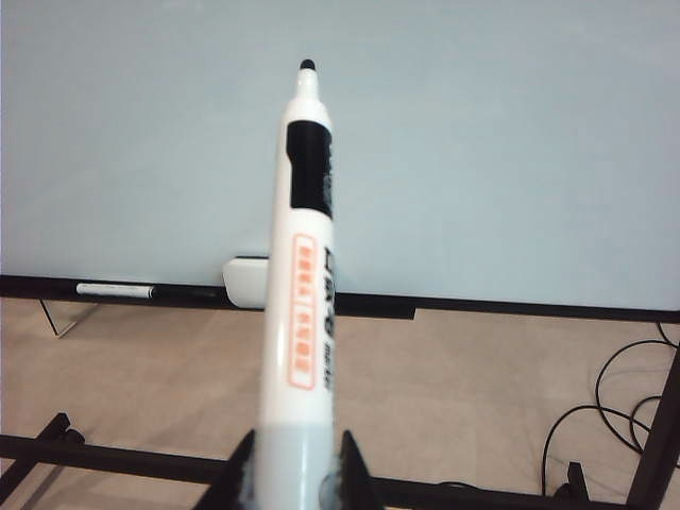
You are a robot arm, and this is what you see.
camera depth of the spot at pixel (65, 128) - 0.536 m
depth at the spot at pixel (424, 21) - 0.418 m
nearer of the spot at pixel (27, 425) and the spot at pixel (561, 174) - the spot at pixel (561, 174)
line length the spot at pixel (65, 128) to the spot at pixel (396, 447) - 1.011 m
the spot at pixel (308, 142) z distance from camera - 0.127 m
the spot at pixel (27, 425) to the spot at pixel (561, 174) straight line - 1.551 m
